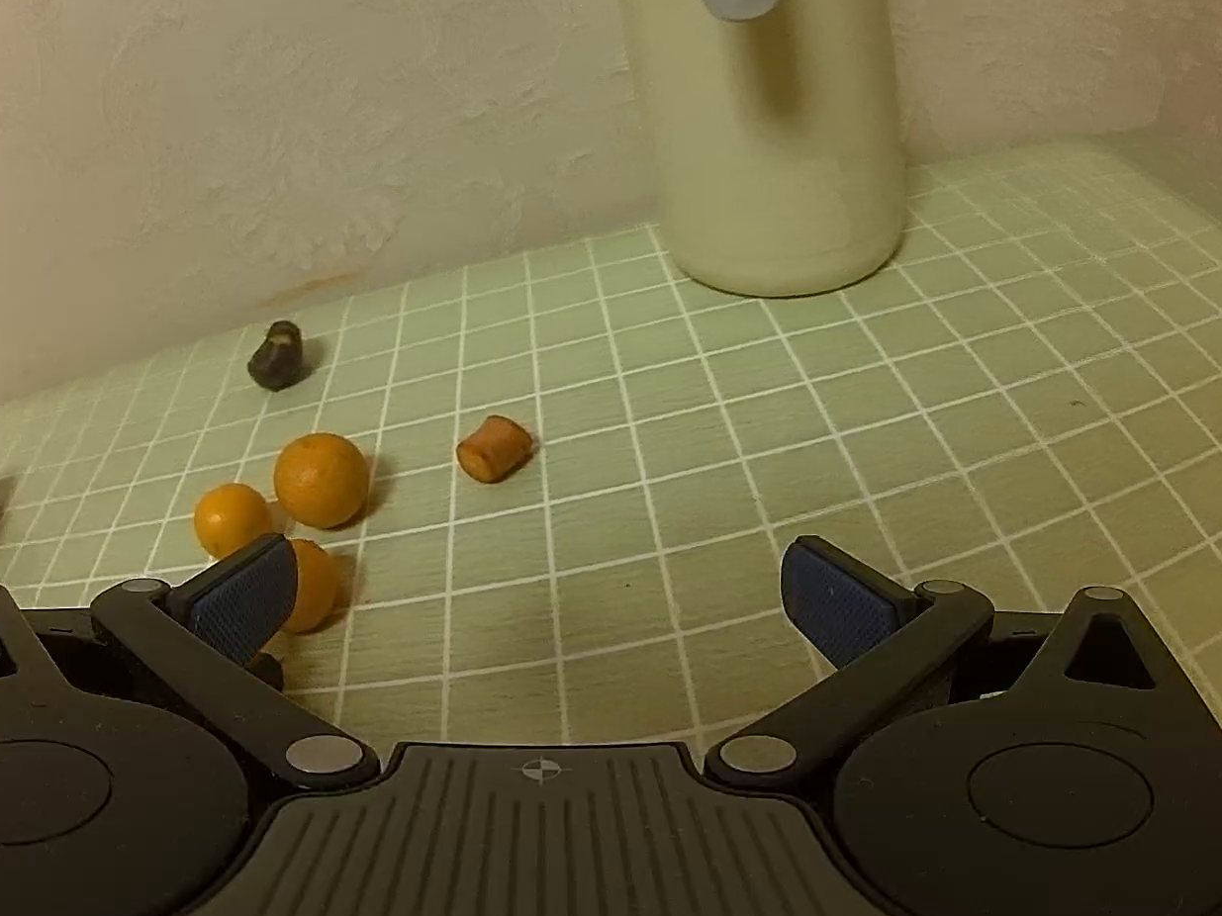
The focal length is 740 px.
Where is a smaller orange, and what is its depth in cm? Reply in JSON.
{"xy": [232, 516], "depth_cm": 27.7}
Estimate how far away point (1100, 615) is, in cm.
7.0
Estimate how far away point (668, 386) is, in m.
0.320
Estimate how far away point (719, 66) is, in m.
0.288
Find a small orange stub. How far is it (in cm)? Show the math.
Position in the image: (490, 454)
Edge pixels: (468, 474), (520, 425)
Span in pixels = sqrt((520 - 468)^2 + (474 - 425)^2) = 71 px
Real span: about 2.8 cm
Depth = focal length * real span / span in pixels = 740 * 2.8 / 71 = 29.2 cm
